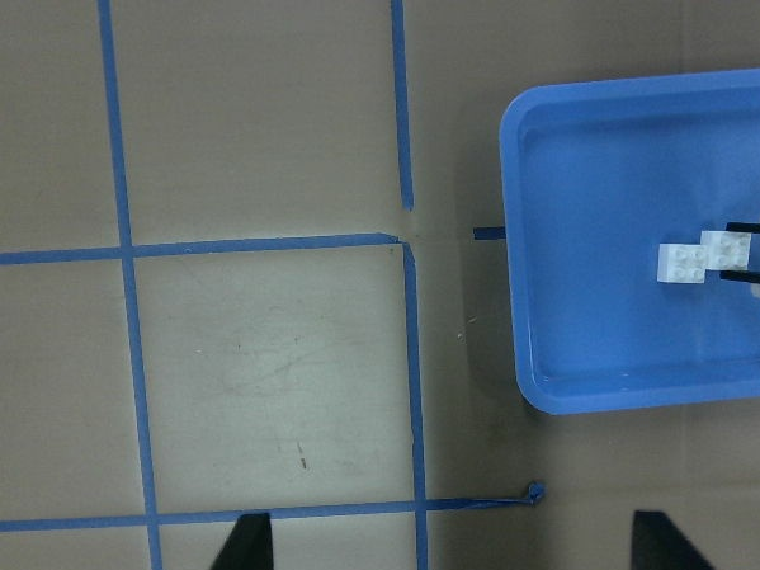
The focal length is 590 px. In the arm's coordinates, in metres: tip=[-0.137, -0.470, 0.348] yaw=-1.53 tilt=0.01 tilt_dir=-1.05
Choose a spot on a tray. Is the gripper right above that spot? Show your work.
Tray: pixel (618, 168)
Where the gripper would land: (419, 332)
Gap right in the image ≈ 0.171 m
Gap up in the image ≈ 0.141 m
Image right, in the arm's axes = (cos(yaw), sin(yaw)) = (cos(-1.53), sin(-1.53)) = (0.041, -0.999)
Image up, in the arm's axes = (-sin(yaw), cos(yaw)) = (0.999, 0.041)
Move = gap right × image right + gap up × image up = 0.171 × (0.041, -0.999) + 0.141 × (0.999, 0.041) = (0.148, -0.165) m
New position = tip + move = (-0.137, -0.470) + (0.148, -0.165) = (0.011, -0.635) m
Distance to move = √(0.148² + (-0.165)²) = 0.222 m
Lined up (within 0.02 m)? 0.222 ≥ 0.02, so no
